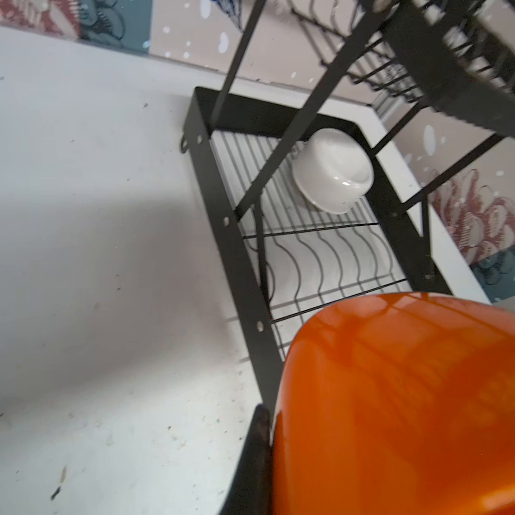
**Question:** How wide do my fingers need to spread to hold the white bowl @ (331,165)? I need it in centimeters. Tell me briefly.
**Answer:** From the image, the width of the white bowl @ (331,165) is estimated at 9.6 centimeters.

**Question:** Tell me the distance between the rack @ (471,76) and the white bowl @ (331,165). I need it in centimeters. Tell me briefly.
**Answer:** The Euclidean distance from the rack @ (471,76) to the white bowl @ (331,165) measures 24.9 centimeters.

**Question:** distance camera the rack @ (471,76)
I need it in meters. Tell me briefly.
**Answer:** The camera sees the rack @ (471,76) at a depth of 0.118 meters.

